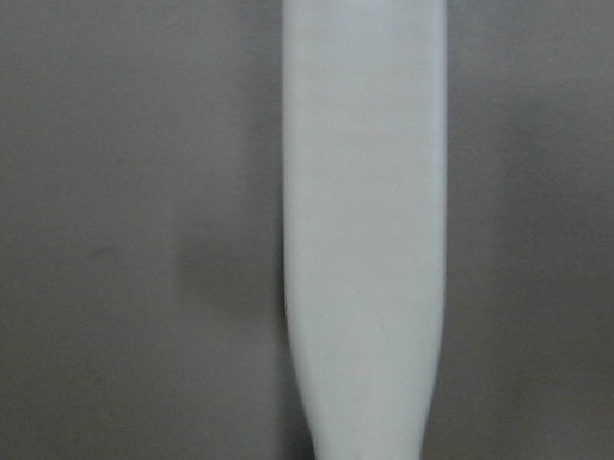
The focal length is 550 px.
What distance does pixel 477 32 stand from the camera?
0.759 ft

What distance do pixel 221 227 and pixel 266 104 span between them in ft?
0.189

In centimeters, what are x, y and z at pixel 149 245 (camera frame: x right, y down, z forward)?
(-7.0, 0.7, 24.7)

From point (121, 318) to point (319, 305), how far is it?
14.5 centimetres

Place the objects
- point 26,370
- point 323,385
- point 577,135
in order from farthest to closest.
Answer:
point 26,370
point 577,135
point 323,385

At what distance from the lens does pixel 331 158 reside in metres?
0.135

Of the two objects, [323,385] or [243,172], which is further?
[243,172]

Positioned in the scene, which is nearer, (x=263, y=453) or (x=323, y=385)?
(x=323, y=385)

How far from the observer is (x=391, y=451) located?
13.0 centimetres

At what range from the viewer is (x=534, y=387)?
0.232 meters

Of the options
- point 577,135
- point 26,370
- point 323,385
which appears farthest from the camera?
point 26,370

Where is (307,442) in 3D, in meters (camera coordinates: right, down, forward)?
(0.000, 0.091, 0.241)

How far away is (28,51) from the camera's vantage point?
25.1 centimetres

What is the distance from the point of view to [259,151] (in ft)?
0.794

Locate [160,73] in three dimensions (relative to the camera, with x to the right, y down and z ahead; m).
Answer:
(-0.065, -0.070, 0.246)

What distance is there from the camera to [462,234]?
0.768 ft

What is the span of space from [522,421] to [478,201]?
9.4 centimetres

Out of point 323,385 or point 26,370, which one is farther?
point 26,370

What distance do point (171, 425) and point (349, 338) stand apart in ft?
0.483

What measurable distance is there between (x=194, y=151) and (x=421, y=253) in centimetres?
14.1

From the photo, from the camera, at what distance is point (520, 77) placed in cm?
23.1

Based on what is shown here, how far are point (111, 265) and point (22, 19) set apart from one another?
121 millimetres

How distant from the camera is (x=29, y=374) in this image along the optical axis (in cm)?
25.2
